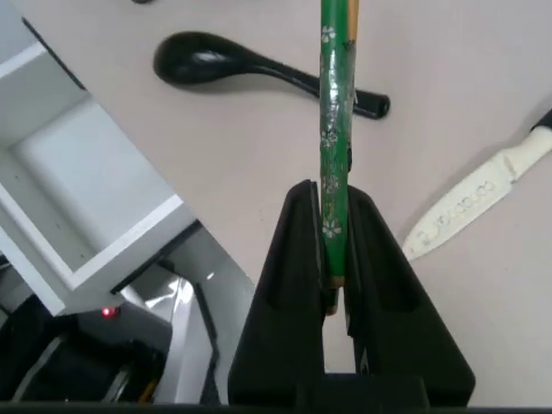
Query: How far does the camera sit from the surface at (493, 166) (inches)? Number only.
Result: 10.4
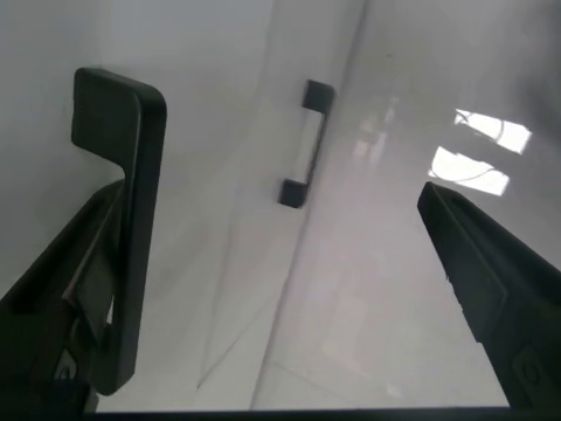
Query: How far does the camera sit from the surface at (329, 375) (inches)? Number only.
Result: 21.8
